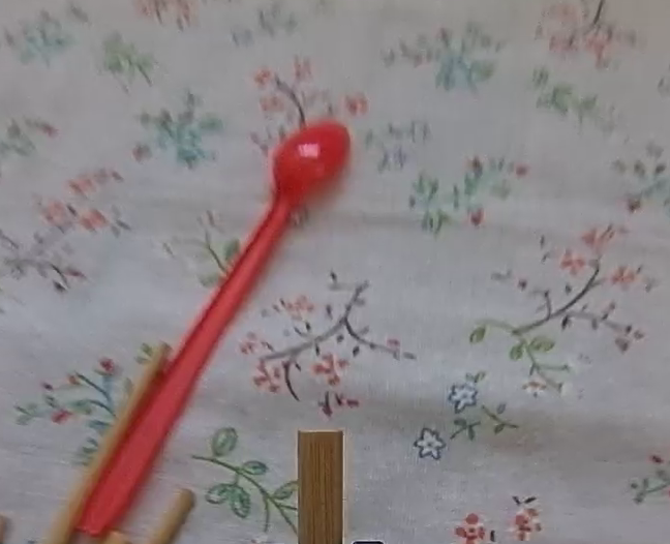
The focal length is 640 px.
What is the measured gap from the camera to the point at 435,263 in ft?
0.840

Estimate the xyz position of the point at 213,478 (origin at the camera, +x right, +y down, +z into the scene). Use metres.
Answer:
(-0.037, 0.062, 0.212)

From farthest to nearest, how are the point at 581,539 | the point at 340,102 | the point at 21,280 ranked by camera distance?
the point at 340,102
the point at 21,280
the point at 581,539

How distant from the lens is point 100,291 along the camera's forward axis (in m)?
0.249

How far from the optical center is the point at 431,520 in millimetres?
205

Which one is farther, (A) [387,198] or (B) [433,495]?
(A) [387,198]

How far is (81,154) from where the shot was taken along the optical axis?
11.19 inches

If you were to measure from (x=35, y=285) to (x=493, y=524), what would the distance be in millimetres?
177

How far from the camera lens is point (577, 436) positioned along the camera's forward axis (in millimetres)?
218

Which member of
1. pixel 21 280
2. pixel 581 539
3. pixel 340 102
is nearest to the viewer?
pixel 581 539

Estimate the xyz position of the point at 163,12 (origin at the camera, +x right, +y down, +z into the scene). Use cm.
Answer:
(-8.0, -12.6, 32.9)

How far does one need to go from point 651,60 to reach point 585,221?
4.24 inches

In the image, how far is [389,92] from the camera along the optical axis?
30.3 centimetres

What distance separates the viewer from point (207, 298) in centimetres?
24.9

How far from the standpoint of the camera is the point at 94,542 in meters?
0.197

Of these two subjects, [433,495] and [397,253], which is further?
[397,253]

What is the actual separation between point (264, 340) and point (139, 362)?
0.042 meters

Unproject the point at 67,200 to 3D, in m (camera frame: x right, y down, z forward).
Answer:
(-0.104, -0.030, 0.272)

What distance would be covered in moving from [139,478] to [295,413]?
52 mm

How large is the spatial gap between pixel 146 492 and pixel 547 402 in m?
0.129

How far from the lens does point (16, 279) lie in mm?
251

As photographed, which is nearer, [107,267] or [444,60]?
[107,267]

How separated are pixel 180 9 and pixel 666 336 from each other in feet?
0.843
